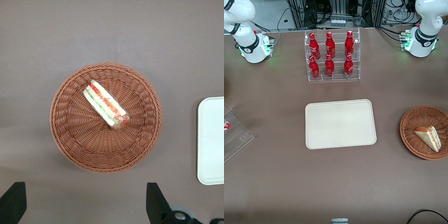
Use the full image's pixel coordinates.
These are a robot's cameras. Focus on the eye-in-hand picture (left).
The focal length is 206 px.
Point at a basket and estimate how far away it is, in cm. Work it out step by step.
Pixel: (70, 143)
Edge pixels: (49, 118), (162, 118)
Span in the image = 162 - 49 = 113 px
Actual span ≈ 29.3 cm
Depth = focal length · actual span / span in the image = 206 · 29.3 / 113 = 53.4 cm
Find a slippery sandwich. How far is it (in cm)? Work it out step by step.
Pixel: (106, 104)
Edge pixels: (97, 112), (113, 98)
Span in the image = √((113 - 97)² + (112 - 98)²) = 21 px
Actual span ≈ 5.2 cm
Depth = focal length · actual span / span in the image = 206 · 5.2 / 21 = 51.0 cm
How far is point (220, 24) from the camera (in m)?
0.556
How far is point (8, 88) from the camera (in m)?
0.576
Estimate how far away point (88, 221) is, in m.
0.643
